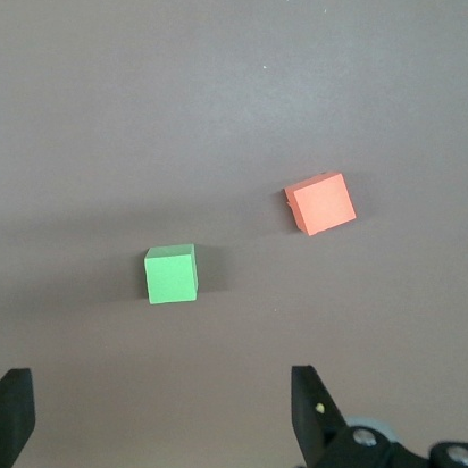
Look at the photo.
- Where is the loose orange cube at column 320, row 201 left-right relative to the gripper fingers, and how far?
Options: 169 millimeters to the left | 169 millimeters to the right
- 169 millimeters to the right
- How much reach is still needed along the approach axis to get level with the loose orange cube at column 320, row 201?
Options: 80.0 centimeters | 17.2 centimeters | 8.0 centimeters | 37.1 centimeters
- 37.1 centimeters
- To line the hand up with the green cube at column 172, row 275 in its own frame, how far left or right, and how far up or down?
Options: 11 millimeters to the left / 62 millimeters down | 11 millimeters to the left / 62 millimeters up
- 11 millimeters to the left / 62 millimeters down
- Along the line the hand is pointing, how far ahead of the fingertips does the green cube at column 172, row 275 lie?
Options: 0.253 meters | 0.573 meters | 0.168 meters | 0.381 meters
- 0.381 meters
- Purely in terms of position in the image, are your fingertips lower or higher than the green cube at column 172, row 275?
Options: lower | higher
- lower
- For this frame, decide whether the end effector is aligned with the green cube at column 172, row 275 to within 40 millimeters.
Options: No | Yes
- No
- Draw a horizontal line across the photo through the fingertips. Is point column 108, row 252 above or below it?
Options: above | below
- above
